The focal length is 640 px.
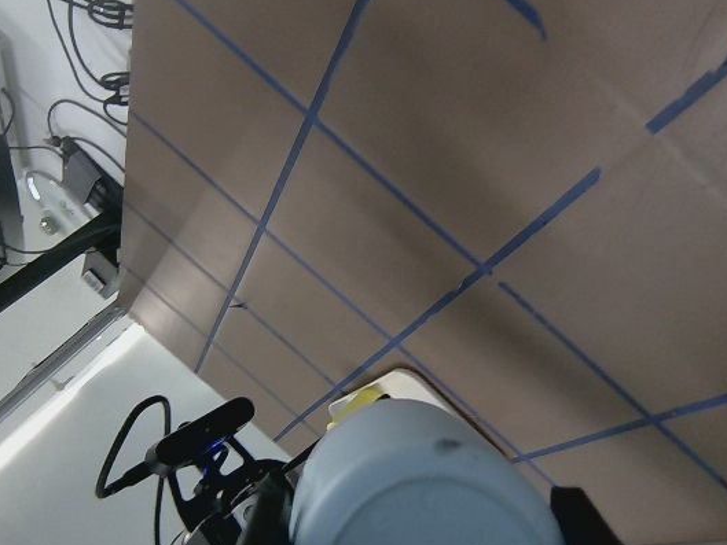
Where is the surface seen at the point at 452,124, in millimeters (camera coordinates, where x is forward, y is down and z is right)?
(562, -130, 78)

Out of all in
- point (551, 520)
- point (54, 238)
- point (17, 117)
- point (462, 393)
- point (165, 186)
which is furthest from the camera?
point (54, 238)

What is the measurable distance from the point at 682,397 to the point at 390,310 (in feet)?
1.14

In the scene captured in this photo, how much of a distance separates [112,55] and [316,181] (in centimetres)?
43.0

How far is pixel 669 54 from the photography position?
42.0 cm

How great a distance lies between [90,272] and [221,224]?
0.66 m

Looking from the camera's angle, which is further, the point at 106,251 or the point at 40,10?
the point at 106,251

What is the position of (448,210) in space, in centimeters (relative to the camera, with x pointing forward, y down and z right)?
(63.7, -6.2, 8.5)

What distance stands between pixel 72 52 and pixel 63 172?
1.117ft

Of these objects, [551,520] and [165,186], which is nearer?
[551,520]

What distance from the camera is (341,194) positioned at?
0.72 meters

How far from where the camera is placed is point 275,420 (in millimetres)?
1361

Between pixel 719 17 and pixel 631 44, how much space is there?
0.182 feet

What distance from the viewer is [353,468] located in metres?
0.13

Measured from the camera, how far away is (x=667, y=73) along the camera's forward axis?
16.90 inches

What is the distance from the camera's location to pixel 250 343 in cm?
116.1

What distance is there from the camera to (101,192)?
1.24 m

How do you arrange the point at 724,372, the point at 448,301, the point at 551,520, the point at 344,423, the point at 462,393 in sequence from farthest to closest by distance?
the point at 462,393 → the point at 448,301 → the point at 724,372 → the point at 344,423 → the point at 551,520

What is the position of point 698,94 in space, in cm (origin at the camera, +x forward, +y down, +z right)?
(42.6, -11.9, 22.4)

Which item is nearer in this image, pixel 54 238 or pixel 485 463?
pixel 485 463

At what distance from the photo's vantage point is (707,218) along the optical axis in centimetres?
48.1

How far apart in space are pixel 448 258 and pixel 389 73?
21.1cm

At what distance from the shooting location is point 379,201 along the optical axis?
68.7 cm
